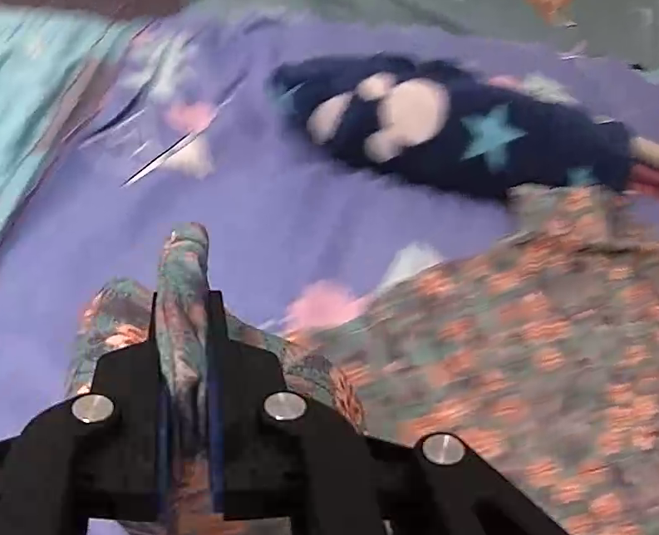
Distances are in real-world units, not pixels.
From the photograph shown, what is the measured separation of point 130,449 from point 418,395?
248mm

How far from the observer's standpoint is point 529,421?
0.974 feet

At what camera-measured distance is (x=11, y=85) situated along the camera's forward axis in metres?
0.43

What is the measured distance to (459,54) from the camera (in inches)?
28.40

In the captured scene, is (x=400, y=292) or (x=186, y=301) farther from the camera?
(x=400, y=292)

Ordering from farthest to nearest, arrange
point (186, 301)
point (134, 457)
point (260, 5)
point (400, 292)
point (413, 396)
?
point (260, 5) → point (400, 292) → point (413, 396) → point (186, 301) → point (134, 457)

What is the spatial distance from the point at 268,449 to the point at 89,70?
21.36 inches

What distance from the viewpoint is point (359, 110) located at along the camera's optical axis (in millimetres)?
480

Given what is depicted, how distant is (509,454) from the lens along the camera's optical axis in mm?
277

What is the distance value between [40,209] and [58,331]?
0.13m

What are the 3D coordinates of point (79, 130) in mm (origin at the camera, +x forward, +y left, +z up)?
(443, 242, 132)

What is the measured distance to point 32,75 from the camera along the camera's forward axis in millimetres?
447

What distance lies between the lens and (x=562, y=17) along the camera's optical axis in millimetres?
1035

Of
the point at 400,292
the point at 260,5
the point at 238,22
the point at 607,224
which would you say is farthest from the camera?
the point at 260,5

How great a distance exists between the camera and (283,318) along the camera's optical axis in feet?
1.11

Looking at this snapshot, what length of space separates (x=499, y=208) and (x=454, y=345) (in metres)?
0.18

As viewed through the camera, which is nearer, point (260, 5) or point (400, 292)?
point (400, 292)

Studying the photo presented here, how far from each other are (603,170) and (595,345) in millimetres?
159

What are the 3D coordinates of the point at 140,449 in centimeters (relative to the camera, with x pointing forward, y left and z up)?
(6.6, 2.5, -2.7)

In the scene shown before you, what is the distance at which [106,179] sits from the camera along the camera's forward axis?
420 mm

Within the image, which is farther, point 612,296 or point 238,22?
point 238,22

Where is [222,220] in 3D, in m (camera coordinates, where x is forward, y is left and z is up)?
(0.416, 0.089, 0.039)

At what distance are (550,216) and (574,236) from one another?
2.8 centimetres
